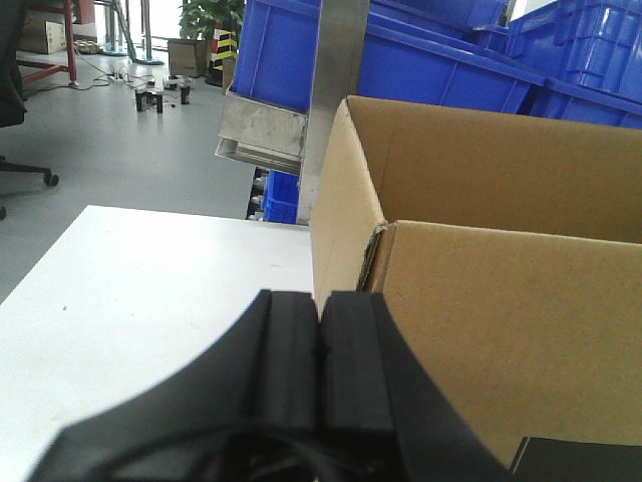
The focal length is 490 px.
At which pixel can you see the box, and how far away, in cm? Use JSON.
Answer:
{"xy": [502, 331], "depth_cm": 26.8}

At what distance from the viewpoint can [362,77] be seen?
29.29 inches

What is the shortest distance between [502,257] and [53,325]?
0.461 m

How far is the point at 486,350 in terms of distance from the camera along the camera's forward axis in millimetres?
274

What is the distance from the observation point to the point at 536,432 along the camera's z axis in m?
0.302

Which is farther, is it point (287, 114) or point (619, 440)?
point (287, 114)

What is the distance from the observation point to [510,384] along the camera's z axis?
28.4 cm

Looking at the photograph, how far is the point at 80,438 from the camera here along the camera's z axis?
0.197 feet

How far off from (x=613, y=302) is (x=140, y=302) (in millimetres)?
472

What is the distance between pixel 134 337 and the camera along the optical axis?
1.700 feet

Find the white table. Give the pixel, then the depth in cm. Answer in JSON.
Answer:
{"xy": [151, 281], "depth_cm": 61.1}

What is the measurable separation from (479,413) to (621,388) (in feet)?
0.270

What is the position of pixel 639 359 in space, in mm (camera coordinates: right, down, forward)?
(186, 80, 280)

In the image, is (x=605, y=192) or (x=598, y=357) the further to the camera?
(x=605, y=192)

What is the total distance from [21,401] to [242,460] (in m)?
0.452

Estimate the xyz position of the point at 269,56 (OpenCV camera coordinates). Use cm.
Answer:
(-5.9, -23.9, 73.5)

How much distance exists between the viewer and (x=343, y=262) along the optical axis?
0.314 meters

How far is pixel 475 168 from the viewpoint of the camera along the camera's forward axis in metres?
0.529

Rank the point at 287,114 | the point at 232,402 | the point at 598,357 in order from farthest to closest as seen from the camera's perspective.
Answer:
1. the point at 287,114
2. the point at 598,357
3. the point at 232,402
